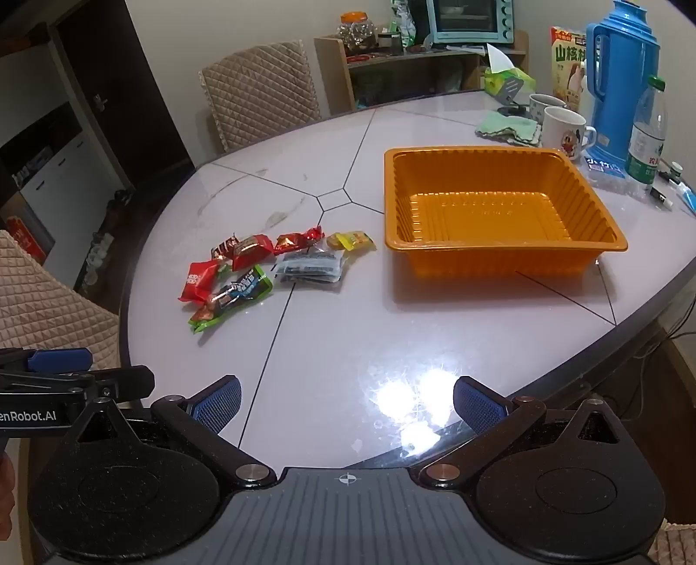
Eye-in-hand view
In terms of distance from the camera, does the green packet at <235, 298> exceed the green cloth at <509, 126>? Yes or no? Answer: no
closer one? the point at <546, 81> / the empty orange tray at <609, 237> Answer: the empty orange tray at <609, 237>
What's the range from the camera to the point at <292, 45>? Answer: ~97.2 centimeters
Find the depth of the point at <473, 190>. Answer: ~43.4 centimeters
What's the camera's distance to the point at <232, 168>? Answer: ~63.9 centimeters
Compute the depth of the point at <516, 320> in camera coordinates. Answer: ~30.4 centimeters
